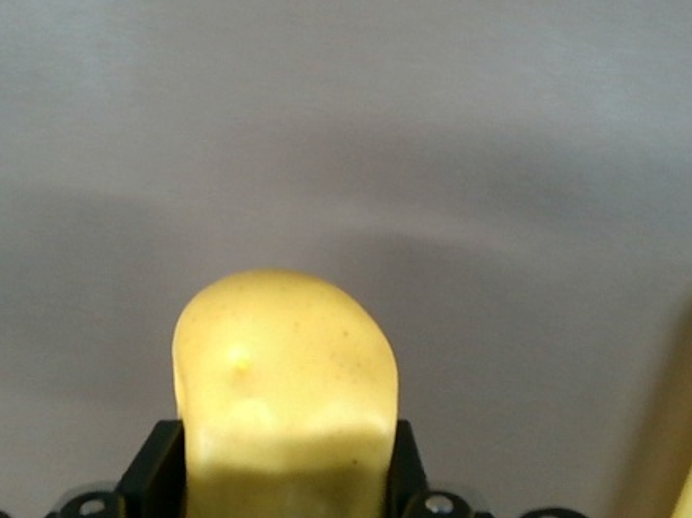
Relative to the camera, the point at 117,99 sits at a depth of 9.4 inches.
As far as I can tell, the point at 457,246 is 10.6 inches from the camera.
The distance from the camera to the point at 101,512 is 4.4 inches.
From where the picture was taken, the point at 352,21 is about 9.4 inches away.
From the lens, the point at 443,372 is about 11.2 inches away.
The point at 57,211 and the point at 117,99 are 2.1 inches apart.
